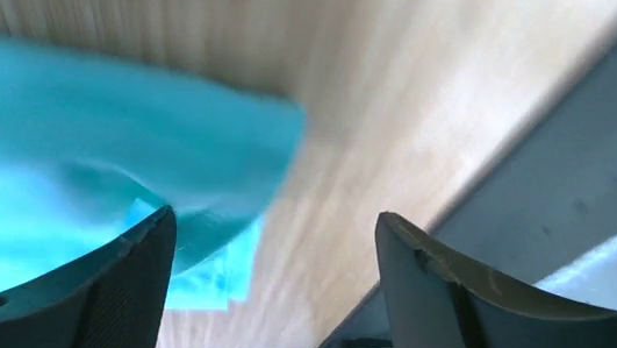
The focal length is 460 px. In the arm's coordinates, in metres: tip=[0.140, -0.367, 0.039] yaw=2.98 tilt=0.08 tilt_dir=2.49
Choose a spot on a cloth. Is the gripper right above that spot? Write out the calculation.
Cloth: pixel (49, 147)
Where the gripper would land: (277, 189)
Gap right in the image ≈ -0.064 m
Gap up in the image ≈ 0.028 m
Image right, in the arm's axes = (cos(yaw), sin(yaw)) = (cos(2.98), sin(2.98)) = (-0.987, 0.161)
Image up, in the arm's axes = (-sin(yaw), cos(yaw)) = (-0.161, -0.987)
Move = gap right × image right + gap up × image up = -0.064 × (-0.987, 0.161) + 0.028 × (-0.161, -0.987) = (0.059, -0.038) m
New position = tip + move = (0.140, -0.367) + (0.059, -0.038) = (0.199, -0.405) m
Distance to move = √(0.059² + (-0.038)²) = 0.070 m
Lined up (within 0.02 m)? 0.070 ≥ 0.02, so no
